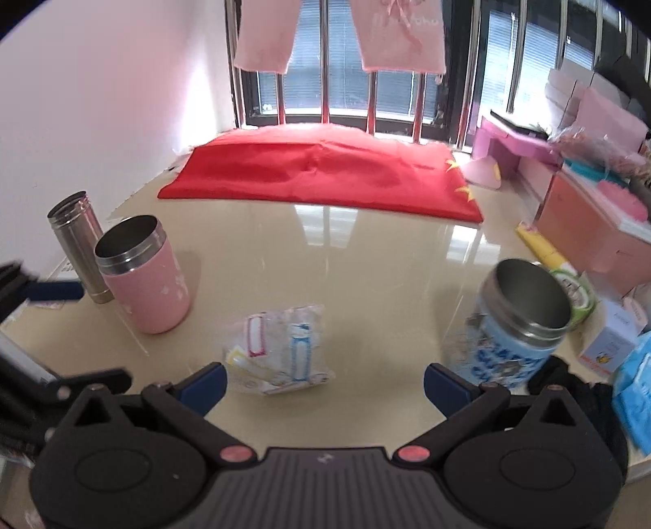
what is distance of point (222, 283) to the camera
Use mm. Estimated at 369mm.
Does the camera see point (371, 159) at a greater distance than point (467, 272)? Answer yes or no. yes
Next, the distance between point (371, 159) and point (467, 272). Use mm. I'd say 345mm.
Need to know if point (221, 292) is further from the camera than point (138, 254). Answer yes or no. yes
